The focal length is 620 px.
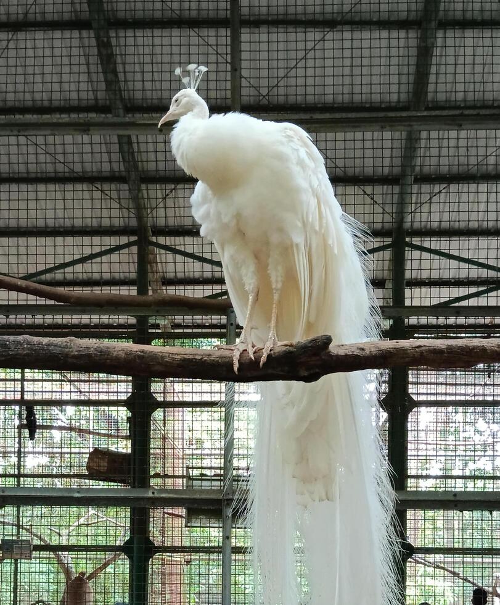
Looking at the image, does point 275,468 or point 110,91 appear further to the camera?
point 110,91

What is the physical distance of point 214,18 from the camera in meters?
6.20

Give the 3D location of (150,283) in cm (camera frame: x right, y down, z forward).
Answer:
(-117, -22, 728)

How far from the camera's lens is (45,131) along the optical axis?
444 cm

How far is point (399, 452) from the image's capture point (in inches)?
218

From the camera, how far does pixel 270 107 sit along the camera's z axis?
21.6 feet

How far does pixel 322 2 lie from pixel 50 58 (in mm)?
2881

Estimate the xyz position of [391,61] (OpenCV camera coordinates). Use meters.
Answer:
(1.46, -2.49, 6.43)

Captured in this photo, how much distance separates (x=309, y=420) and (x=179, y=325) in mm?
3777

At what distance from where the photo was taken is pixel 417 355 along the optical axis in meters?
2.28

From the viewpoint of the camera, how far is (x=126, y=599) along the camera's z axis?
22.7 ft

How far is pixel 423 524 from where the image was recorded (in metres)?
6.92

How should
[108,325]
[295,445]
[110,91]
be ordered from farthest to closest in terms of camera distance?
[108,325], [110,91], [295,445]

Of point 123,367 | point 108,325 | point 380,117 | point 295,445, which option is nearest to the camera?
point 123,367

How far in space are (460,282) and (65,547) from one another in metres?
4.92

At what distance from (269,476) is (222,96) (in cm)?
466

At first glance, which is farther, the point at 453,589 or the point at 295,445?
the point at 453,589

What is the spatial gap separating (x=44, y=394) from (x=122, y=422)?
1102 mm

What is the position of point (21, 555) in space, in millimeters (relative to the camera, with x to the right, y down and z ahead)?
(-2102, 2326, 5723)

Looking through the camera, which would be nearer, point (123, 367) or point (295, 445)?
point (123, 367)

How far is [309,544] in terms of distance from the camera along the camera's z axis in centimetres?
305

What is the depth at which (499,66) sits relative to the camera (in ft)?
20.9

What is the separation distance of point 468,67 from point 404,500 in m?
4.50
